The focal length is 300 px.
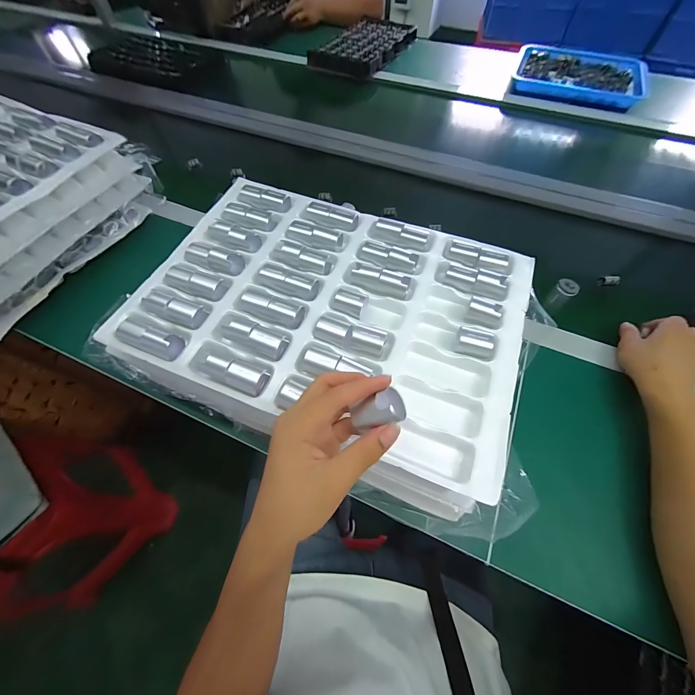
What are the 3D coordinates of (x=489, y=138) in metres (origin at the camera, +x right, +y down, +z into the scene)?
(0.757, -1.119, 1.605)

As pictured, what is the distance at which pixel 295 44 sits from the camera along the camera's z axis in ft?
3.552

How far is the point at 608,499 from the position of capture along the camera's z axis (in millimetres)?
389

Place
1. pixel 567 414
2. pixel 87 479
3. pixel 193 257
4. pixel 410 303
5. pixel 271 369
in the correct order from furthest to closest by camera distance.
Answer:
pixel 87 479, pixel 567 414, pixel 193 257, pixel 410 303, pixel 271 369

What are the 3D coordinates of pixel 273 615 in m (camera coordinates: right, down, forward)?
(-0.065, 0.235, 0.263)

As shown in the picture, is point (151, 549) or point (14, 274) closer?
point (14, 274)

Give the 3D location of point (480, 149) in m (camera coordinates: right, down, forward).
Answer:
(0.744, -1.102, 1.674)

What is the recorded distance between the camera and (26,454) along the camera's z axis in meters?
0.720

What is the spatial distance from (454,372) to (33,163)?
24.91 inches

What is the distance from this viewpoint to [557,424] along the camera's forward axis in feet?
1.570

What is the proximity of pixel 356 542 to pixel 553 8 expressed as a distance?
9.681ft

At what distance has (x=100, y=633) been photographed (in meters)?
0.886

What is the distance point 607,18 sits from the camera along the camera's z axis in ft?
5.707

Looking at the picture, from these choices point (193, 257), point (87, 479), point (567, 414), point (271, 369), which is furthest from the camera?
point (87, 479)

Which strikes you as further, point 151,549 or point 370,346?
point 151,549

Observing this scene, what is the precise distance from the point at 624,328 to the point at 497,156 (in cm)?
160.3

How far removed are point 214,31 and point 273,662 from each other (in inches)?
62.33

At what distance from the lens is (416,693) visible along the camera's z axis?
31.5 centimetres

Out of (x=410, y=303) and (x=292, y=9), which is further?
(x=292, y=9)

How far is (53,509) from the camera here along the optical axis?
631 millimetres

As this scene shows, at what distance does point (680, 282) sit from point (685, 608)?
87.4cm

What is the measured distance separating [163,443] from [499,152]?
81.94 inches

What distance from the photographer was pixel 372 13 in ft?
3.565
